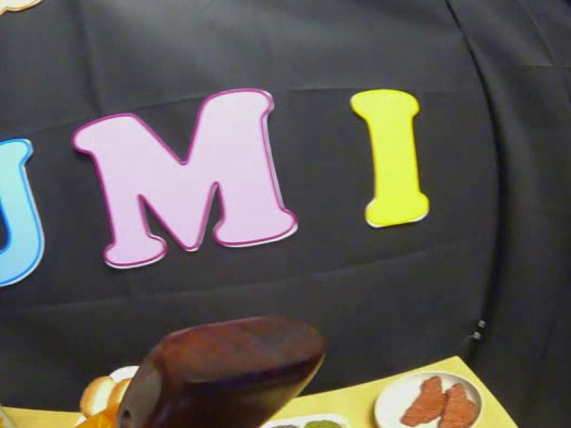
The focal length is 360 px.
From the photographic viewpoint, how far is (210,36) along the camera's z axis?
589 millimetres

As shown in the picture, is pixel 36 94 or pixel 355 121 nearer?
pixel 36 94

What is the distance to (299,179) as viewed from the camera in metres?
0.662

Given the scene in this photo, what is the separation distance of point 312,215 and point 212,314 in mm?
293

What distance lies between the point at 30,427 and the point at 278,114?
34.86 inches

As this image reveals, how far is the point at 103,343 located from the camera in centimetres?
59.6

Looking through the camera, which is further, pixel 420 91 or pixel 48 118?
pixel 420 91

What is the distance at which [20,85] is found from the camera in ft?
1.553

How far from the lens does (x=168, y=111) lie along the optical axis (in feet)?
1.917

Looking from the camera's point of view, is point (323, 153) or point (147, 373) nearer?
point (147, 373)

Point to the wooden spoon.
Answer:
(211,393)

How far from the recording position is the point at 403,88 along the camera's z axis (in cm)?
71.4

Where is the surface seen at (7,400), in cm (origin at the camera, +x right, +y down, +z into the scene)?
(-62.1, 51.6, 52.0)

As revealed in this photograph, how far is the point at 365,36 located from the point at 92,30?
1.869 feet

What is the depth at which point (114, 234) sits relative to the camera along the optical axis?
57.7 cm

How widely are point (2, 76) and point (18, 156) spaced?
193 mm

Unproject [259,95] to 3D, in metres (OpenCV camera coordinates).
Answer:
(-0.033, -0.250, 0.626)

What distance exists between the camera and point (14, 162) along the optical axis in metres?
0.495
